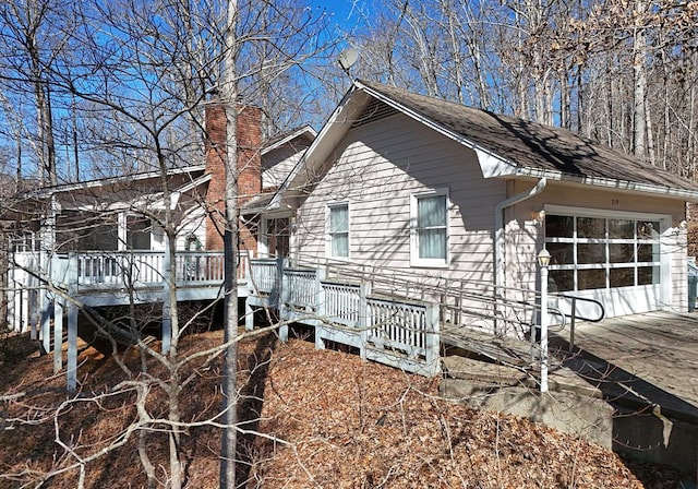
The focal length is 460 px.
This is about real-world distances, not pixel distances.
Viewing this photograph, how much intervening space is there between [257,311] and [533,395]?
8.03 meters

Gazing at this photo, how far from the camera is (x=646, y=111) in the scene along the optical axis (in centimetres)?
1969

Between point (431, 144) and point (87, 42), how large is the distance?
6.47 metres

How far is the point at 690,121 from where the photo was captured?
2253 centimetres

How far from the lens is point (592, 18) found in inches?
254

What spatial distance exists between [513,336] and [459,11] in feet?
63.5

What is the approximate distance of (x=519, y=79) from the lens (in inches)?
783

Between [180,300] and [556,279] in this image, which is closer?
[556,279]

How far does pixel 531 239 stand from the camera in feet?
26.5

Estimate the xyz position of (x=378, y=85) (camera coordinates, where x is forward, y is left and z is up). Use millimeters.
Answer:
(10219, -669, 3541)

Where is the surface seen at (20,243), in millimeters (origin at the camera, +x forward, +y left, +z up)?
(8094, 5812, 10)

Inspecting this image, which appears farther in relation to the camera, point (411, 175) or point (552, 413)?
point (411, 175)

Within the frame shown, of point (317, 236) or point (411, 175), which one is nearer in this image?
point (411, 175)

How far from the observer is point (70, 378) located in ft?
28.8

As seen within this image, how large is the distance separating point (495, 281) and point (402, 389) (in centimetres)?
266

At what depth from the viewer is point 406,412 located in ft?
20.0

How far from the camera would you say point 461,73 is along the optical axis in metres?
23.2

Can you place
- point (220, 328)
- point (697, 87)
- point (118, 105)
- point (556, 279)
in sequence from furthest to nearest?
point (697, 87) → point (220, 328) → point (556, 279) → point (118, 105)

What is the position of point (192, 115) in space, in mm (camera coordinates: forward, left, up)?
(4391, 1501, 1239)

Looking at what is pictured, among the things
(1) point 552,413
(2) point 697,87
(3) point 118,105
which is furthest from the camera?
(2) point 697,87

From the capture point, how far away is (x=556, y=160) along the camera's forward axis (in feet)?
26.5

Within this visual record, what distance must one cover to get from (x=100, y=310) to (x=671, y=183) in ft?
44.7

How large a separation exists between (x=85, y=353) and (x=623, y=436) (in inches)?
455
